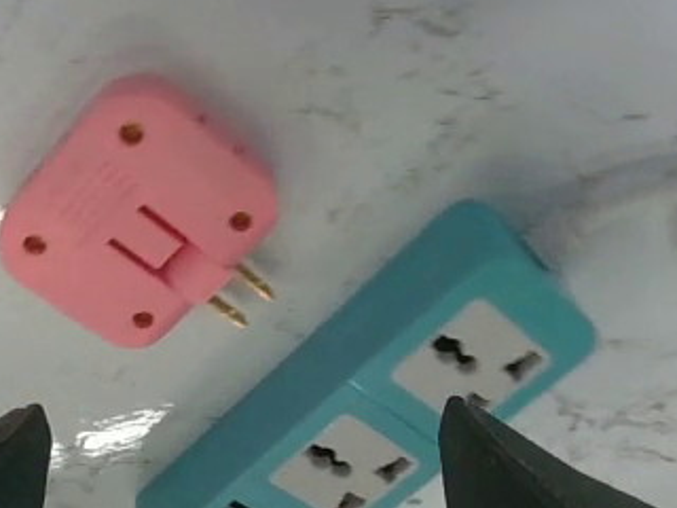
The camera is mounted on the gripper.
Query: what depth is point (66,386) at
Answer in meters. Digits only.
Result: 0.252
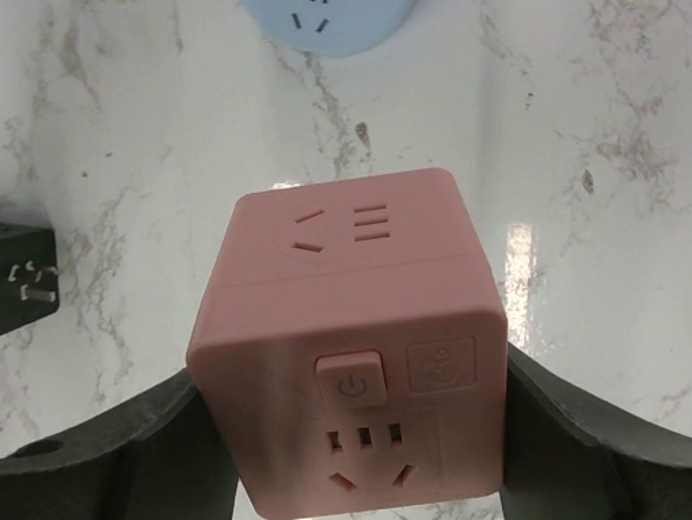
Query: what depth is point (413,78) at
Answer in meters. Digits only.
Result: 0.295
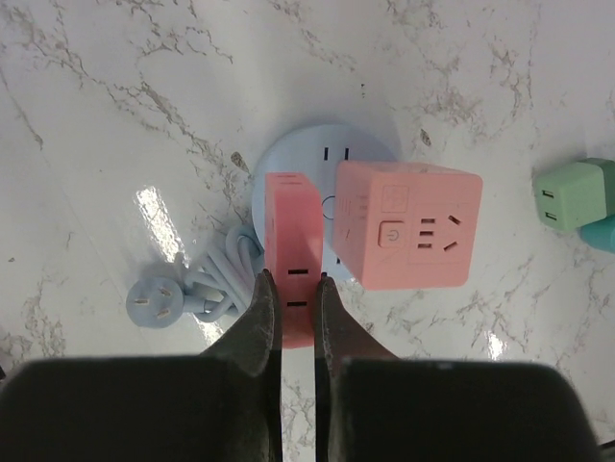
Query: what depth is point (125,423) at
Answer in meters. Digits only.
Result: 0.031
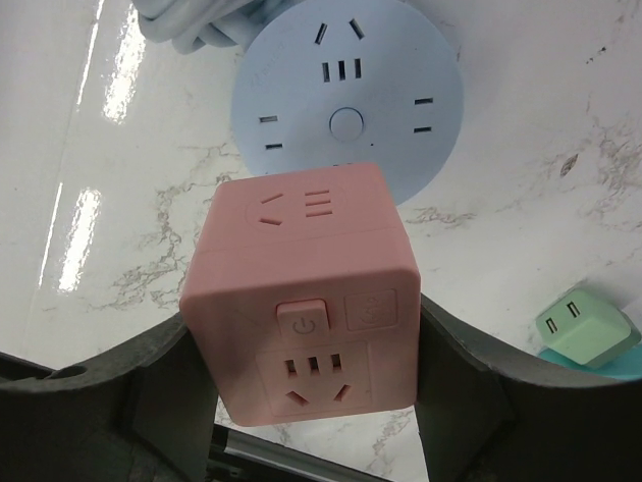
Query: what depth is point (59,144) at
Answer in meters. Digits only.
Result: 0.215
